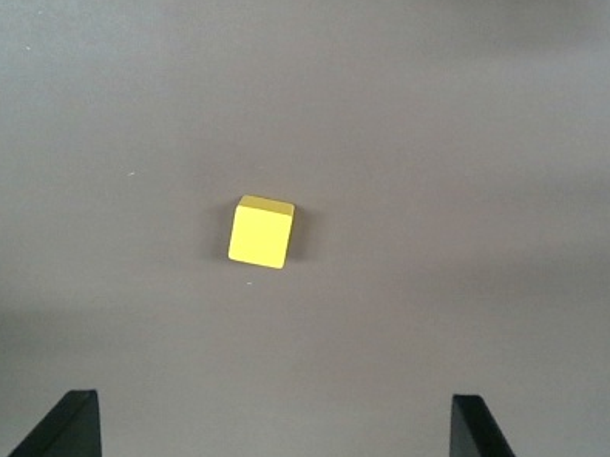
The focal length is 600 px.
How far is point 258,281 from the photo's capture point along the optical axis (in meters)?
0.590

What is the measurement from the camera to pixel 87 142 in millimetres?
560

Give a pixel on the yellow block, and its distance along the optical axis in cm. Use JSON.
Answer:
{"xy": [263, 232], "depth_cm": 52.6}

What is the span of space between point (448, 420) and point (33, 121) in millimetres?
504

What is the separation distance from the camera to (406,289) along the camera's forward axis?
58.8 centimetres

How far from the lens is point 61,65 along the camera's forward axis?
0.542 metres

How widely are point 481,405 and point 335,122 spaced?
1.412 ft

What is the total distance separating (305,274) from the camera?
1.925ft

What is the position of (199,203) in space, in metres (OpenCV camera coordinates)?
(-0.100, -0.025, 0.572)

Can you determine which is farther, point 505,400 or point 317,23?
point 505,400

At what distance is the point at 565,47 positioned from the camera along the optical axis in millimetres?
526

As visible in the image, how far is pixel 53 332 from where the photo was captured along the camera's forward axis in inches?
23.98

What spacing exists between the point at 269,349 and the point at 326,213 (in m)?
0.151

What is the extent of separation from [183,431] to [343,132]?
0.350m

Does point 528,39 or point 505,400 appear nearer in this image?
point 528,39

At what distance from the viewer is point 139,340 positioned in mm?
609

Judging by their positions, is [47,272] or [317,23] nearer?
[317,23]

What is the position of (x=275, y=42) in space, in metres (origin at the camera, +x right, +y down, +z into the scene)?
(-0.026, -0.168, 0.532)
